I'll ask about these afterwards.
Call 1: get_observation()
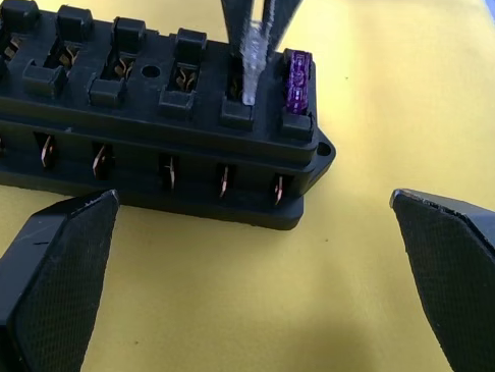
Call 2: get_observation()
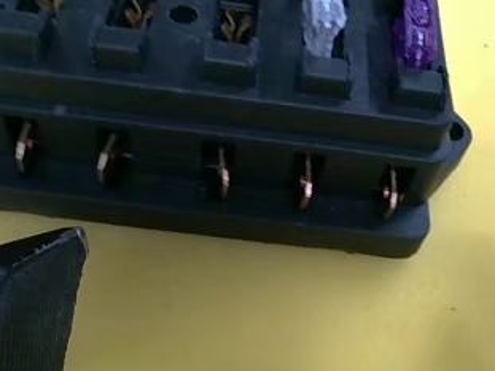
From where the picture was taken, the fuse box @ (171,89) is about 0.094 meters away.
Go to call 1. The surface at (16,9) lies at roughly 0.097 meters from the camera.
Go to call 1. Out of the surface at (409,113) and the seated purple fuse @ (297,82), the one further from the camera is the surface at (409,113).
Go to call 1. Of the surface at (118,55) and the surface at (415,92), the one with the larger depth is the surface at (415,92).
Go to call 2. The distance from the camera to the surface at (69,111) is 0.097 meters.
